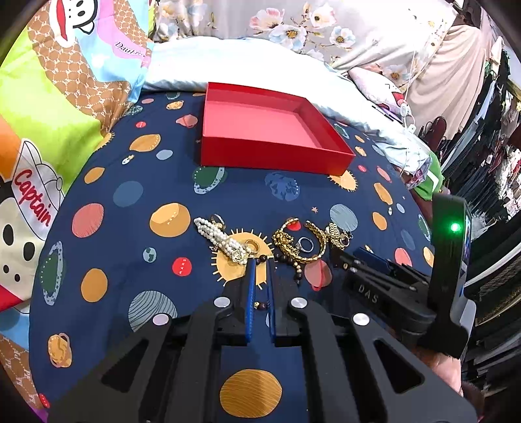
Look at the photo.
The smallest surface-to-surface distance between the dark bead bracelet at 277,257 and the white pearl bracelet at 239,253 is 2.3 cm.
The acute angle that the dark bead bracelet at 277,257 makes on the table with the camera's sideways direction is 46 deg.
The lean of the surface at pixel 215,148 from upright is 2 deg.
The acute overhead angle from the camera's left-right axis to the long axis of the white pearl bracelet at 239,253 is 22 deg.
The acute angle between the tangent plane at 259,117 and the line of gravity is 89 deg.
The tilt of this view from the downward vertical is 40 deg.
